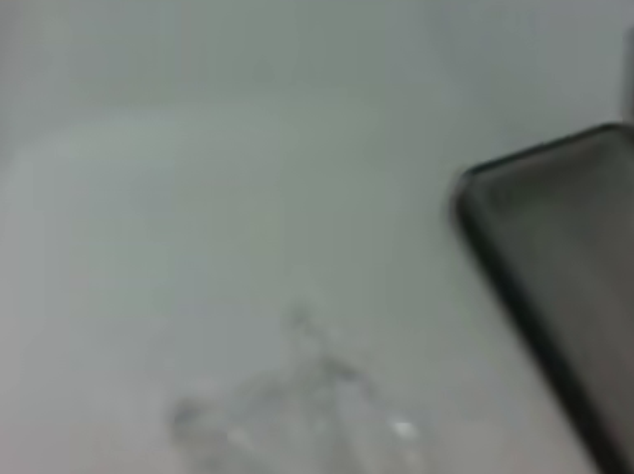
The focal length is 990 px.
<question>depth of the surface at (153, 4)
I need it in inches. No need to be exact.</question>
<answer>~12 in</answer>
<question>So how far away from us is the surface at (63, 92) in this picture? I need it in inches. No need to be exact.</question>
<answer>~11 in</answer>
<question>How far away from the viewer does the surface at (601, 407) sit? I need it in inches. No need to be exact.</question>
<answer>~11 in</answer>
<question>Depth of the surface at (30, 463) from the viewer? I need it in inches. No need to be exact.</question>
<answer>~10 in</answer>
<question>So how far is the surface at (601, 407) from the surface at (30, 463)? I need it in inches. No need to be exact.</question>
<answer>~6 in</answer>
